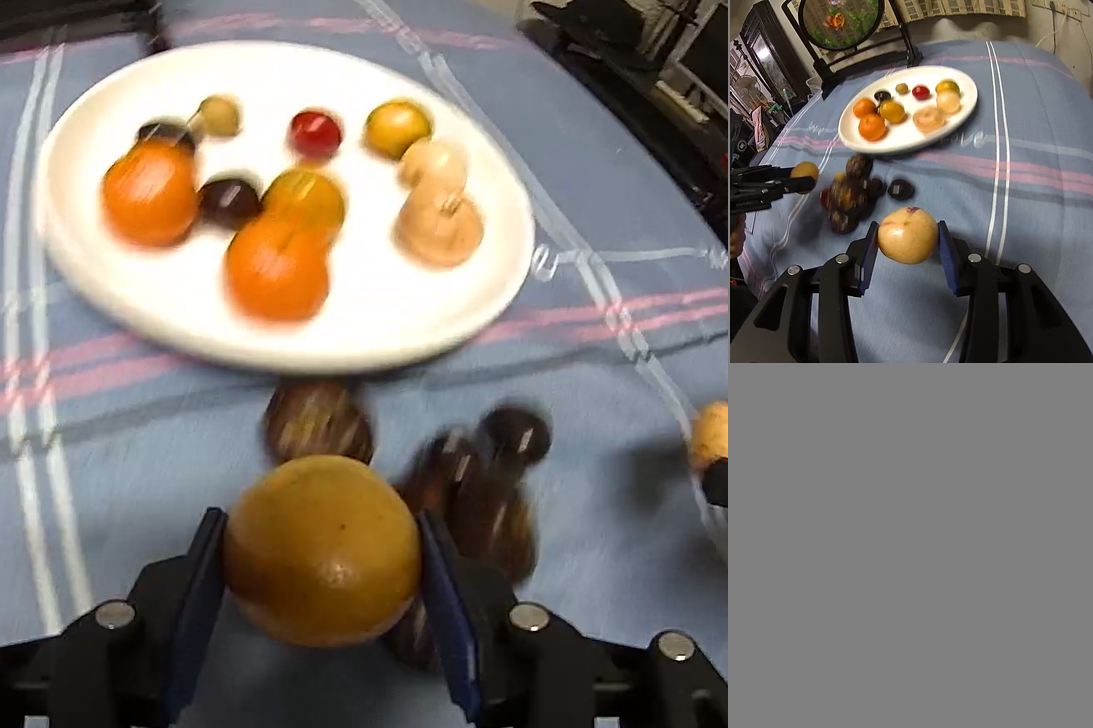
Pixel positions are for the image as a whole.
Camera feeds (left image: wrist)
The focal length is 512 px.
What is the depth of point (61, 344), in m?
0.196
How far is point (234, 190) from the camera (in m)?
0.218
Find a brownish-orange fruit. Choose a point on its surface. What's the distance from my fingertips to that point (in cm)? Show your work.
Where the fingertips would meet: at (318, 521), depth ≈ 13.1 cm
Brownish-orange fruit: at (323, 551), depth ≈ 9.9 cm
Forward = object depth - fingertip depth = 9.9 - 13.1 = -3.2 cm
Right of the fingertips ≈ 0.1 cm
Down from the fingertips ≈ -0.2 cm
Distance = √(forward² + right² + down²) = √((-3.2)² + 0.1² + (-0.2)²) = 3.2 cm
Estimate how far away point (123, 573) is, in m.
0.163
